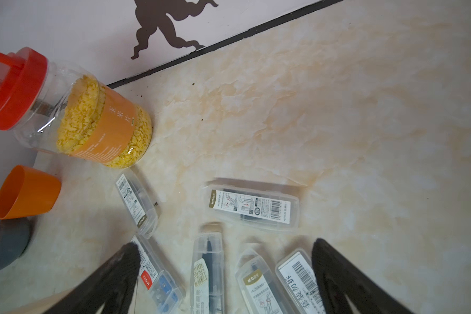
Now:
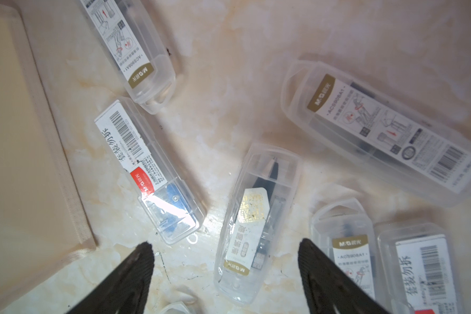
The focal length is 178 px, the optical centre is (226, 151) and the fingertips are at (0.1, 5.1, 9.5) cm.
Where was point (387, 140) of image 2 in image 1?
[246, 209]
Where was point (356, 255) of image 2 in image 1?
[260, 286]
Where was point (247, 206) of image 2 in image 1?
[197, 274]
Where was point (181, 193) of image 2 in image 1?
[167, 280]
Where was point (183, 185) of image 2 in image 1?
[167, 274]
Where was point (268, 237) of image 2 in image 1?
[214, 294]
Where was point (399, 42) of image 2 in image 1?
[243, 163]
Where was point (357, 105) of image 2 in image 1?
[228, 197]
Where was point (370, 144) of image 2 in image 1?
[240, 213]
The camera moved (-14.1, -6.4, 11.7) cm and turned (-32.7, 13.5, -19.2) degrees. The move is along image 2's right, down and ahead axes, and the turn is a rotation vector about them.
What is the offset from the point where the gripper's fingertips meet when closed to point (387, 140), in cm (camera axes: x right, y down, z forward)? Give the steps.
In image 1: (246, 209)
Lens distortion: small
Without the rotation = (246, 209) rotated by (32.7, -13.5, 19.2) degrees = (201, 102)
Disparity in x = 201 - 387 = -186 px
Pixels from centre = 201 - 226 = -25 px
Depth = (focal length * move right - pixels from centre * move ahead) / disparity = (178 * (-14.1) - (-25) * 11.7) / (-186) = (-2509.8 - (-292.5)) / (-186) = -2217.3 / (-186) = 11.9 cm
Right of the camera = (x - centre x) * depth / focal length = (387 - 226) * 11.9 / 178 = 10.8 cm
Down from the camera = (y - centre y) * depth / focal length = (140 - 151) * 11.9 / 178 = -0.7 cm
Offset = (right, down, depth) - fingertips = (10.8, -0.7, 11.9) - (0.1, 5.1, 9.5) = (10.7, -5.8, 2.4) cm
Is that point where the fingertips would close? no
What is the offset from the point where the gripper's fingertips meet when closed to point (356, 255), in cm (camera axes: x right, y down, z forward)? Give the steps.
In image 1: (260, 286)
Lens distortion: small
Without the rotation = (260, 286) rotated by (32.7, -13.5, 19.2) degrees = (193, 163)
Disparity in x = 193 - 356 = -163 px
Pixels from centre = 193 - 226 = -33 px
Depth = (focal length * move right - pixels from centre * move ahead) / disparity = (178 * (-14.1) - (-33) * 11.7) / (-163) = (-2509.8 - (-386.1)) / (-163) = -2123.7 / (-163) = 13.0 cm
Right of the camera ~ 9.6 cm
Down from the camera ~ 7.1 cm
Offset = (right, down, depth) - fingertips = (9.6, 7.1, 13.0) - (0.1, 5.1, 9.5) = (9.5, 2.0, 3.5) cm
Is that point where the fingertips would close? no
